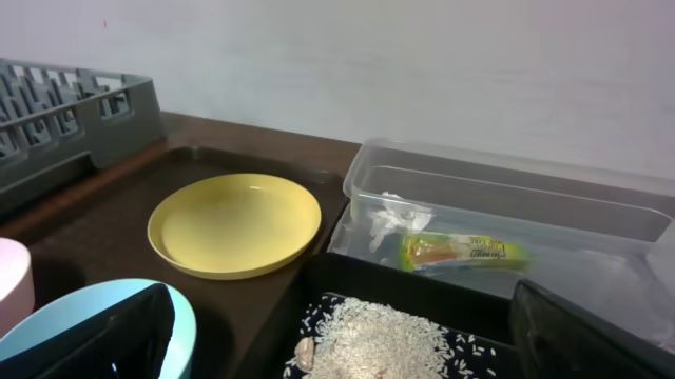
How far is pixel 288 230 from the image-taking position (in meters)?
0.384

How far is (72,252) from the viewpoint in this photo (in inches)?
13.44

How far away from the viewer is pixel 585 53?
467 millimetres

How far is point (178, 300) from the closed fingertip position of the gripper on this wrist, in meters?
0.193

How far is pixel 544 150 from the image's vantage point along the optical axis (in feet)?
1.767

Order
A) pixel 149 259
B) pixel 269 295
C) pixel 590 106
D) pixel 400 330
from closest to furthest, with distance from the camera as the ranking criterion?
pixel 400 330
pixel 269 295
pixel 149 259
pixel 590 106

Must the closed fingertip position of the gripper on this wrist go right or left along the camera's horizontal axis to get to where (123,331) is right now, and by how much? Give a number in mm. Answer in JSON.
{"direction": "left", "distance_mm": 48}

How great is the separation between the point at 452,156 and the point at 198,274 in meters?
0.286

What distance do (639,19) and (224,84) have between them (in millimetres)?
645

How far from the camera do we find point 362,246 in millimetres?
353

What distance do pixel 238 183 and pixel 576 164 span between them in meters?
0.514

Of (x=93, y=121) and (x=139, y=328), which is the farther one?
(x=93, y=121)

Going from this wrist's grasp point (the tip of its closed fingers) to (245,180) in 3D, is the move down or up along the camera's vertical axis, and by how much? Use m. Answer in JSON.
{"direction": "up", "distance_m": 0.045}

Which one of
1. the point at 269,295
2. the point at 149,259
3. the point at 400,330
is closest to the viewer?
the point at 400,330

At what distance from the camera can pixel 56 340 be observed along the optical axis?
6.6 cm

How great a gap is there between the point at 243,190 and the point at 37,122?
0.852 feet

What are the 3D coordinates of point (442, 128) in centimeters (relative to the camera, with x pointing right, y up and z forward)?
(18.1, 9.9, 57.2)

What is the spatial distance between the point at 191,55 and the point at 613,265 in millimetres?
727

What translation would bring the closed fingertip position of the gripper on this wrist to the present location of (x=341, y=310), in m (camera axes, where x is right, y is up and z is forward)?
(0.006, -0.072, 0.203)

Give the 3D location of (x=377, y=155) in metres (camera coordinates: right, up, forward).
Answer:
(0.046, 0.035, 0.370)

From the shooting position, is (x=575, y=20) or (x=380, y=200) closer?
(x=380, y=200)

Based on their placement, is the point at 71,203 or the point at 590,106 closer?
the point at 71,203

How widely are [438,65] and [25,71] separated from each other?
70.3 cm

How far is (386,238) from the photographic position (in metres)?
0.355

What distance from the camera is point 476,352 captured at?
270mm

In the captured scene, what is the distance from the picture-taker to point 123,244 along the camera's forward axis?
0.356 meters

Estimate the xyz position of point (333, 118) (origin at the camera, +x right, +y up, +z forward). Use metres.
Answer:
(-0.001, 0.127, 0.623)
